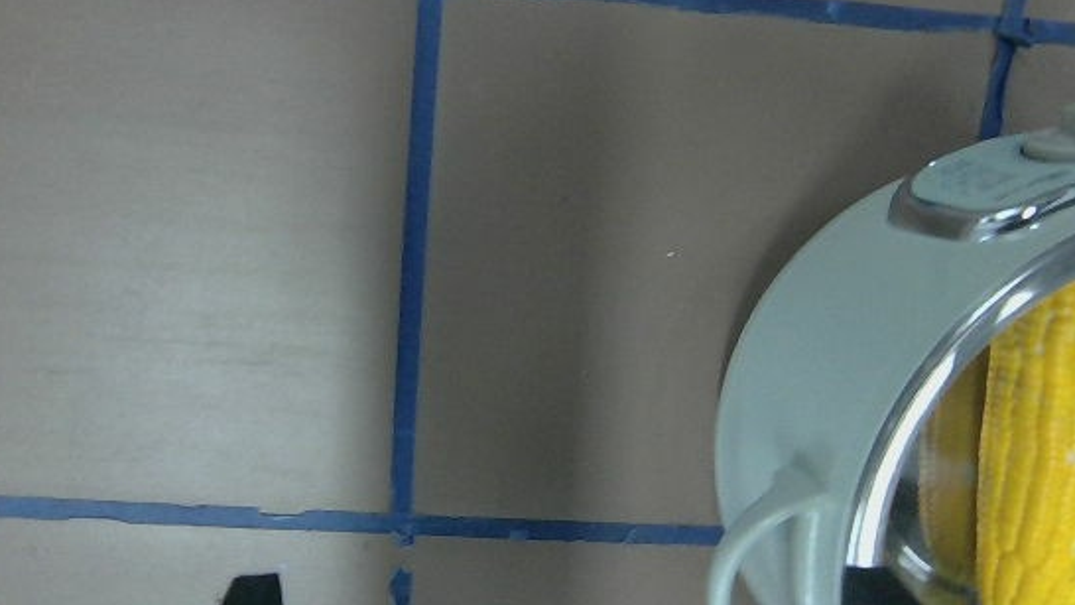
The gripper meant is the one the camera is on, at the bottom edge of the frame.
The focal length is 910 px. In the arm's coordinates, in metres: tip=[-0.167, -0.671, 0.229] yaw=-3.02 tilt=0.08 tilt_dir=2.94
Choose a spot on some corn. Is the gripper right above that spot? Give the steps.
Corn: pixel (1044, 418)
Where the gripper would land: (472, 323)
Gap right in the picture ≈ 0.198 m
Gap up in the picture ≈ -0.025 m
Picture right, in the arm's axes = (cos(yaw), sin(yaw)) = (cos(-3.02), sin(-3.02)) = (-0.993, -0.121)
Picture up, in the arm's axes = (-sin(yaw), cos(yaw)) = (0.121, -0.993)
Move = gap right × picture right + gap up × picture up = 0.198 × (-0.993, -0.121) + (-0.025) × (0.121, -0.993) = (-0.200, 0.001) m
New position = tip + move = (-0.167, -0.671) + (-0.200, 0.001) = (-0.367, -0.670) m
Length of the move = √((-0.200)² + 0.001²) = 0.200 m
Lined up (within 0.02 m)? 0.200 ≥ 0.02, so no
